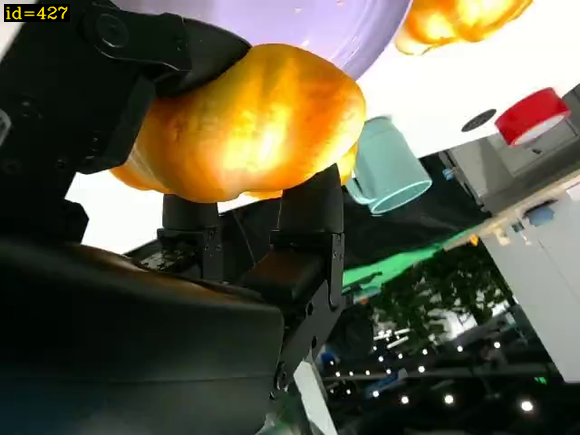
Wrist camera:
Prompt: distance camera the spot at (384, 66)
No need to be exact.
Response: 0.3 m.

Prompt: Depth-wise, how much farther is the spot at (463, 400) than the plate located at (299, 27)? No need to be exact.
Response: 3.5 m.

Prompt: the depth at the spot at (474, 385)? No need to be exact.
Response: 3.8 m.

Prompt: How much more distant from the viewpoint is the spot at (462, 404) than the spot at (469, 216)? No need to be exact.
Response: 2.7 m.

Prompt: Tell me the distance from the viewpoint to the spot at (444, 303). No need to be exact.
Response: 3.6 m.

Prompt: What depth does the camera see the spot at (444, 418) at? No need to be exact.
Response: 3.7 m.

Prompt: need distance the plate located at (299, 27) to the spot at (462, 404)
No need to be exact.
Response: 4.5 m.

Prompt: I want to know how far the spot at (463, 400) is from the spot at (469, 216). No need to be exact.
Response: 3.6 m.

